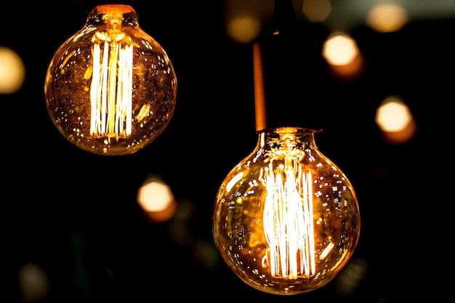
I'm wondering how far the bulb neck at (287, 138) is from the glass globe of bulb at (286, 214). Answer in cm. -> 6.0
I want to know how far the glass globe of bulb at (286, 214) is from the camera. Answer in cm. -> 64.0
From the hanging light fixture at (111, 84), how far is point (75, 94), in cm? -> 2.4
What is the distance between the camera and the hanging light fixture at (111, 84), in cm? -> 63.1
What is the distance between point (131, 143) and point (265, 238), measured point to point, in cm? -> 11.1
